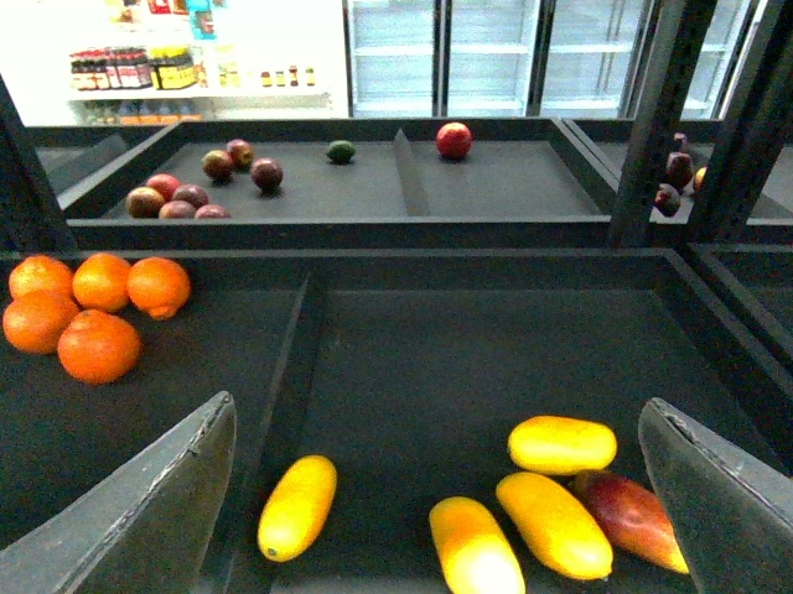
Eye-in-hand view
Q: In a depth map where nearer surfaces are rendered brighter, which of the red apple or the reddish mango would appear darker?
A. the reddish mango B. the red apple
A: B
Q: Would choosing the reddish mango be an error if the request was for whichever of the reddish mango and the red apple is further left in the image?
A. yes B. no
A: A
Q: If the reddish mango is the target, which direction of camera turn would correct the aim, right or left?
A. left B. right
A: B
